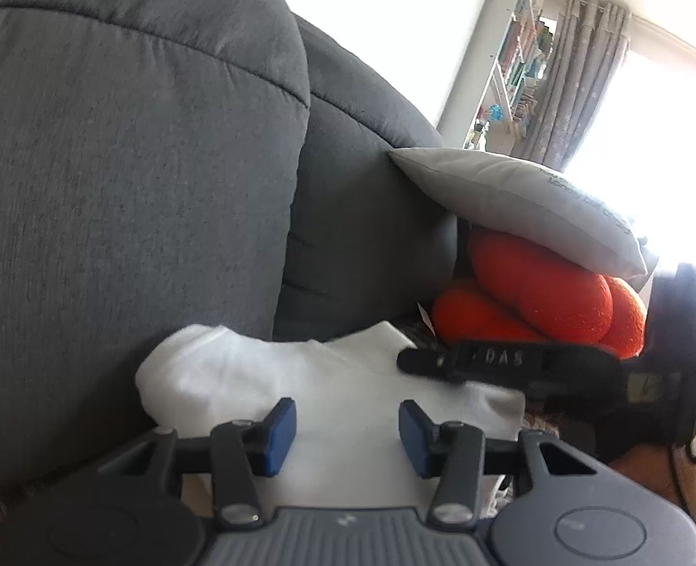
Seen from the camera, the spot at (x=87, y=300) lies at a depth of 14.6 cm.
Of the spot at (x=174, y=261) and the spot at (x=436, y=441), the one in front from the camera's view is the spot at (x=436, y=441).
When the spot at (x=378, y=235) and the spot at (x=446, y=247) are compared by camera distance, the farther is the spot at (x=446, y=247).
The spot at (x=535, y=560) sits 4.0 cm from the camera.
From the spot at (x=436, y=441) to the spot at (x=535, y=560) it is 6.0 cm.
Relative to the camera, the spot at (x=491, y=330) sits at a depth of 49.2 cm.
